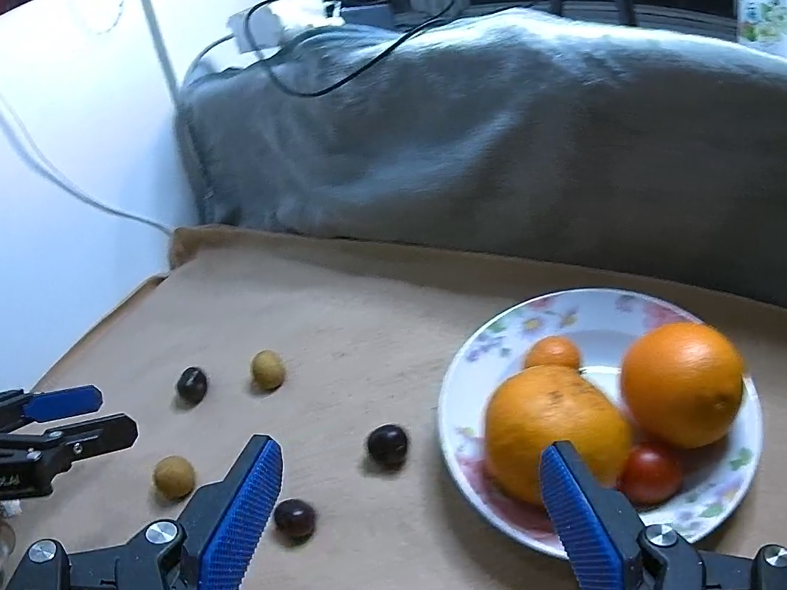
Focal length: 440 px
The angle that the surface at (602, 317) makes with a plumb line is 59°.
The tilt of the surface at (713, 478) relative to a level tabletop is 33°.
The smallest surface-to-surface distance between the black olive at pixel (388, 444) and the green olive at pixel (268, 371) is 0.097 m.
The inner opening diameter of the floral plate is 0.168 m.
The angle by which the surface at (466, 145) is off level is 68°.
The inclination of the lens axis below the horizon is 36°.
